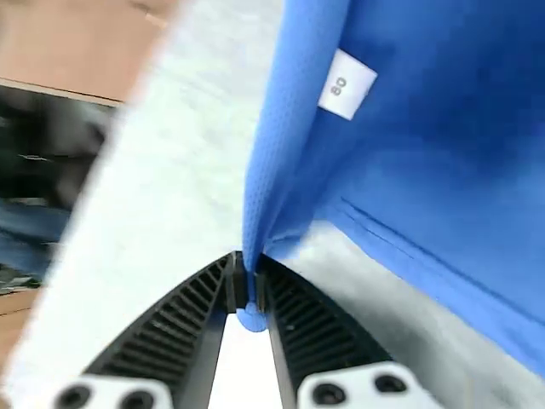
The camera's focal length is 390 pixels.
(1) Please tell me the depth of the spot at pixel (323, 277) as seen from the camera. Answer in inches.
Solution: roughly 7.7 inches
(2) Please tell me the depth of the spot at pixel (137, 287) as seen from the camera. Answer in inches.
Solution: roughly 12.3 inches
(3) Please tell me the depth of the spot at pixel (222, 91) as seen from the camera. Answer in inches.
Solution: roughly 9.0 inches
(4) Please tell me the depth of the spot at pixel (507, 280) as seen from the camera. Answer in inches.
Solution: roughly 5.5 inches
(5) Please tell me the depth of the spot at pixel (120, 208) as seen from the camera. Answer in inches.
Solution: roughly 12.4 inches
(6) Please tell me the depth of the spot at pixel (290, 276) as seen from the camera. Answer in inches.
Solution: roughly 4.6 inches
